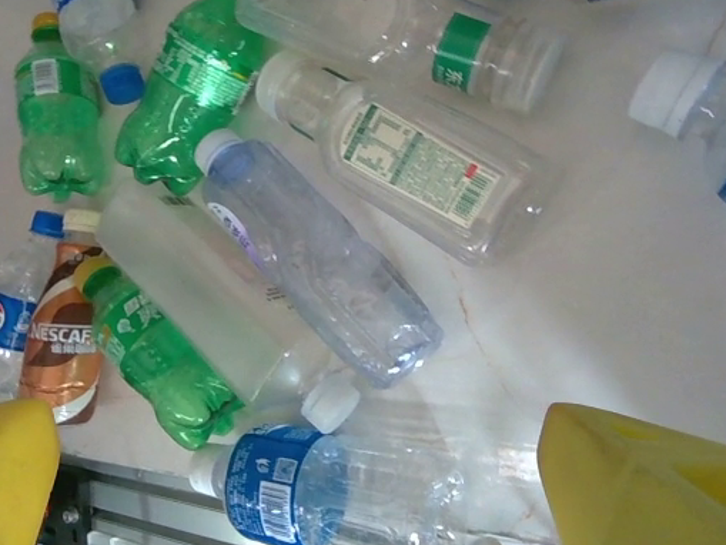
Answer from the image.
If the green bottle at x=206, y=64 is tapped gently on its left side as the camera sees it, so it shifts a bit, are the brown Nescafe bottle at x=60, y=373 and the green bottle at x=206, y=64 further apart or closer together afterwards? Format: JSON
Answer:
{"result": "further apart"}
If the green bottle at x=206, y=64 were pushed sideways toward the image's middle, would it go left or right? Format: JSON
Answer:
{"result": "right"}
If you kept only the pixel columns with index below width / 2, would the brown Nescafe bottle at x=60, y=373 still be visible? Format: JSON
Answer:
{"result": "yes"}
To bring the camera into contact with one of the cap at x=679, y=79 or the brown Nescafe bottle at x=60, y=373, which needs more travel? Format: JSON
Answer:
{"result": "the brown Nescafe bottle"}
